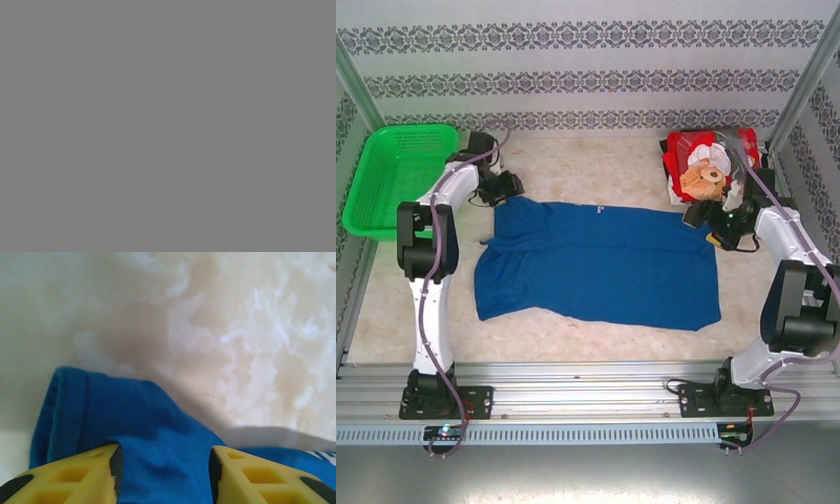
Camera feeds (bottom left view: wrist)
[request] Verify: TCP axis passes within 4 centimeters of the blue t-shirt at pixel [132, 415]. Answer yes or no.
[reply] Yes
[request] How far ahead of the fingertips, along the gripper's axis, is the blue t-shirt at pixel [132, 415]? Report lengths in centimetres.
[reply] 1
